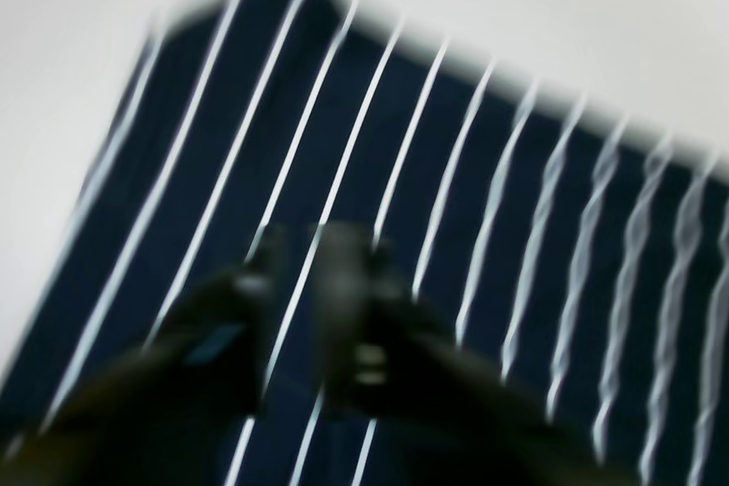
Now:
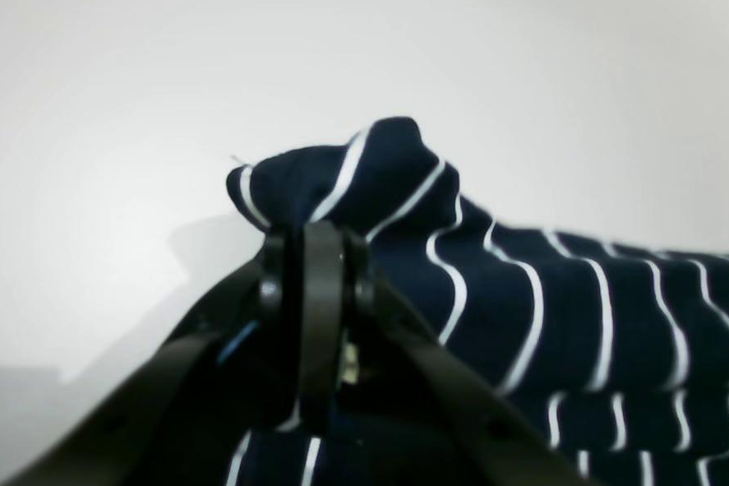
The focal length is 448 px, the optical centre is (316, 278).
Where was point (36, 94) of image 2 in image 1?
out of view
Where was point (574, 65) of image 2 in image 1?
[523, 24]
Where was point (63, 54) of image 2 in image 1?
out of view
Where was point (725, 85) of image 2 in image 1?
[668, 64]
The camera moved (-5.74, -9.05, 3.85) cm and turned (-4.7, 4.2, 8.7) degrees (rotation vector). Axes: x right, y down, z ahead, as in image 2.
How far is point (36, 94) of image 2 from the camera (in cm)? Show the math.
Match in image 1: out of view, so can't triangulate
Depth ~ 18.3 cm
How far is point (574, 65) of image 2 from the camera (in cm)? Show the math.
Match in image 1: (523, 24)
Lens distortion: small
With the camera's turn undone = (523, 24) rotated by (4.7, -4.2, -8.7) degrees = (450, -46)
Disparity in x = 450 - 574 = -124 px
Pixels from centre = 450 - 316 = 134 px
Depth = (focal length * move right - pixels from centre * move ahead) / disparity = (448 * (-5.74) - 134 * 3.85) / (-124) = (-2571.52 - 515.9) / (-124) = -3087.42 / (-124) = 24.9 cm
